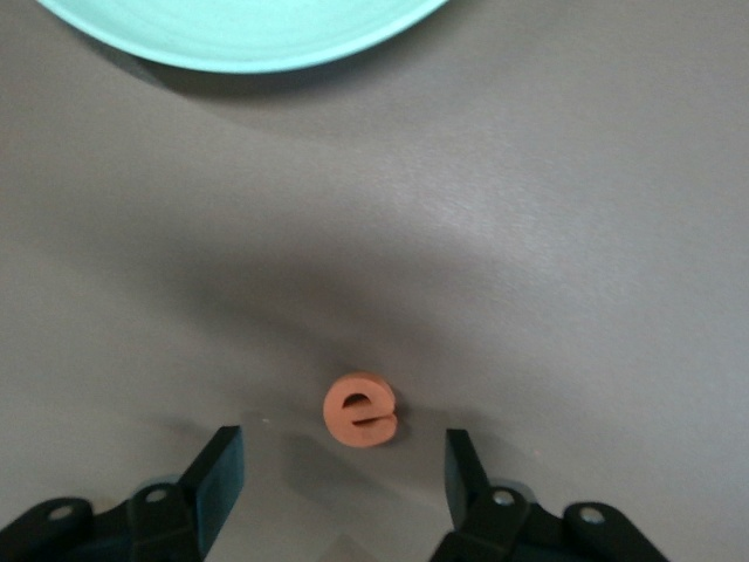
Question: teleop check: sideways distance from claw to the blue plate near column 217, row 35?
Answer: left 0.04 m

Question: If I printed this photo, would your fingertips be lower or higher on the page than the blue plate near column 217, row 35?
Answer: lower

